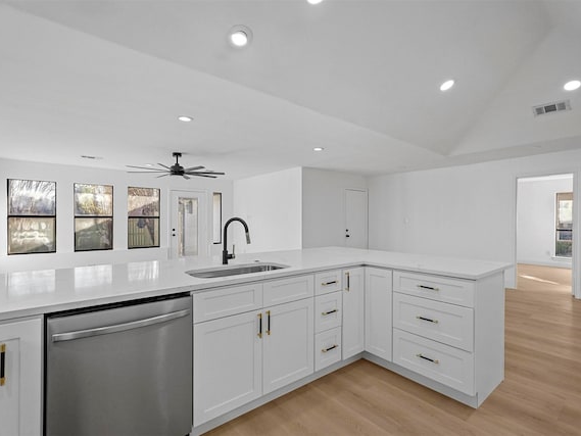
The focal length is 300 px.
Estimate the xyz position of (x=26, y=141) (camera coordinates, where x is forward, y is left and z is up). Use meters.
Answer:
(4.30, 3.66, 1.06)

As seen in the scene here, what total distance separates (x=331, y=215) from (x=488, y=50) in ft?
13.5

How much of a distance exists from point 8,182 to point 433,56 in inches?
281

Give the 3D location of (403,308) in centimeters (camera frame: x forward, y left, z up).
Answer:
(219, -86, -68)

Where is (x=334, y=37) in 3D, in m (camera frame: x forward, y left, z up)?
(2.31, -0.35, 1.42)

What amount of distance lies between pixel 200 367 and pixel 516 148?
199 inches

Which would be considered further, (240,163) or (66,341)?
(240,163)

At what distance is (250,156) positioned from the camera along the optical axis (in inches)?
205

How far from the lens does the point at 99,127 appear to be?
3.59 meters

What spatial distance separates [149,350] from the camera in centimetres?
150

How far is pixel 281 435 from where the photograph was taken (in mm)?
1690

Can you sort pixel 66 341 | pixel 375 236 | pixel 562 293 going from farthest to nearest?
pixel 375 236, pixel 562 293, pixel 66 341

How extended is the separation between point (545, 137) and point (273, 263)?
13.7ft

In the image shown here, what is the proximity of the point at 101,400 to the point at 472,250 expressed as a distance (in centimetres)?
604

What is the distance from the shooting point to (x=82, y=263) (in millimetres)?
6185

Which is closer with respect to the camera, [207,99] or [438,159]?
[207,99]

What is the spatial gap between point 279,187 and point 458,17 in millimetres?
4712

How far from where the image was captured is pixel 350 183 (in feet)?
23.0

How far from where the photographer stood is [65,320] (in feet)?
4.27

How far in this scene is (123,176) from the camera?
6.71 m

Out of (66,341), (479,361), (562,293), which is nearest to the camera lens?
(66,341)

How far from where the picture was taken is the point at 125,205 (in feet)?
22.0

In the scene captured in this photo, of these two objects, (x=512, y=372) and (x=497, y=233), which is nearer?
(x=512, y=372)
